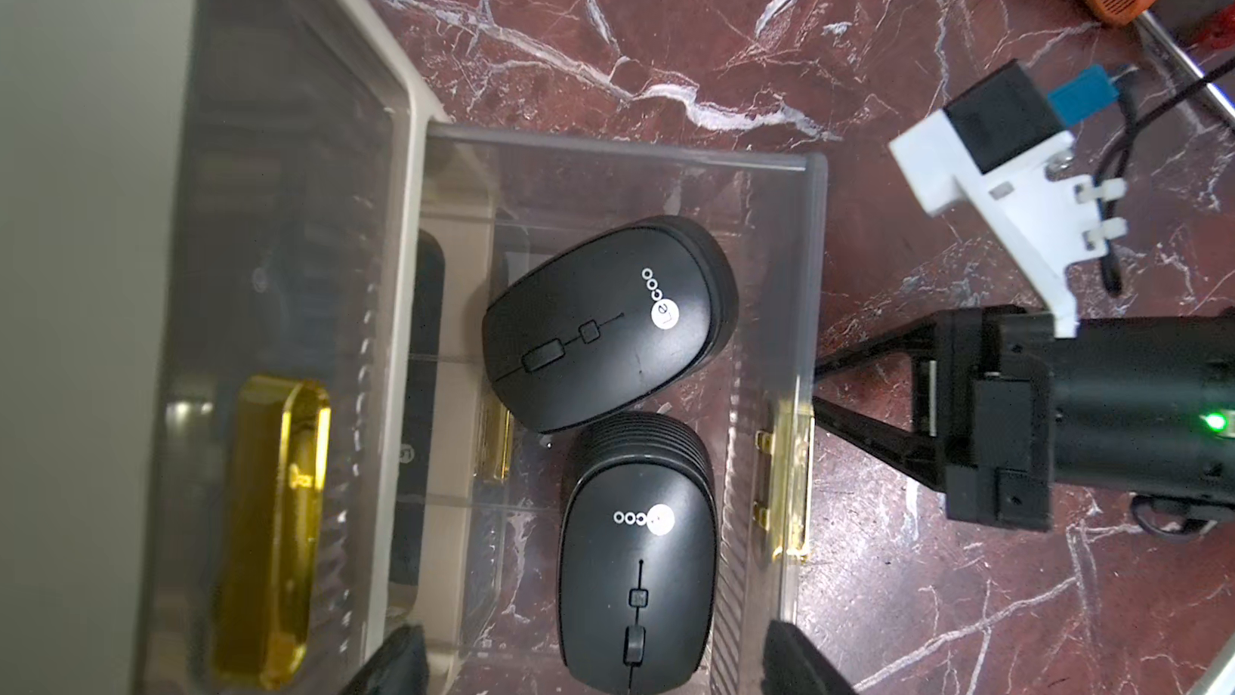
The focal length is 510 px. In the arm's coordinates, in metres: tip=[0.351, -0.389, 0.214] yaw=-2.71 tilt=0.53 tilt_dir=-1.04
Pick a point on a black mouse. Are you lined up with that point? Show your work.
Black mouse: at (637, 543)
Where the gripper would land: (607, 527)
Offset right in the picture ≈ 0.010 m
Offset up in the picture ≈ -0.005 m
Picture right, in the arm's axes = (cos(yaw), sin(yaw)) = (cos(-2.71), sin(-2.71)) = (-0.908, -0.418)
Picture up, in the arm's axes = (-sin(yaw), cos(yaw)) = (0.418, -0.908)
Move = offset right × picture right + offset up × picture up = 0.010 × (-0.908, -0.418) + (-0.005) × (0.418, -0.908) = (-0.011, 0.000) m
Target = tip + move = (0.351, -0.389) + (-0.011, 0.000) = (0.340, -0.389) m
Distance to move = √((-0.011)² + 0.000²) = 0.011 m
Lined up (within 0.02 m)? 0.011 < 0.02, so yes
